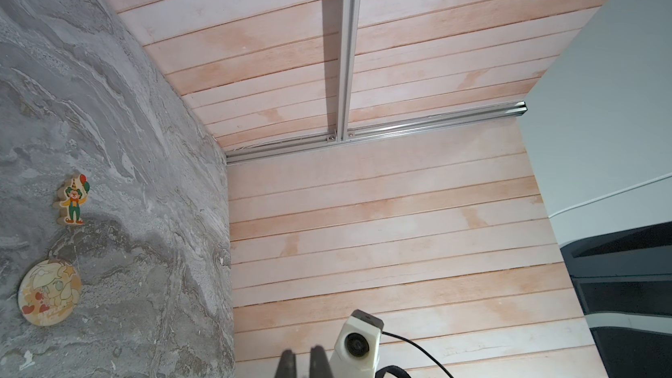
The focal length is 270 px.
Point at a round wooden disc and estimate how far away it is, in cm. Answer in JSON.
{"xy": [49, 292], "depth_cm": 25.5}
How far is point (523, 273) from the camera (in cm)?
75.9
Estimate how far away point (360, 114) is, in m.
0.799
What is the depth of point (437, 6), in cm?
52.2
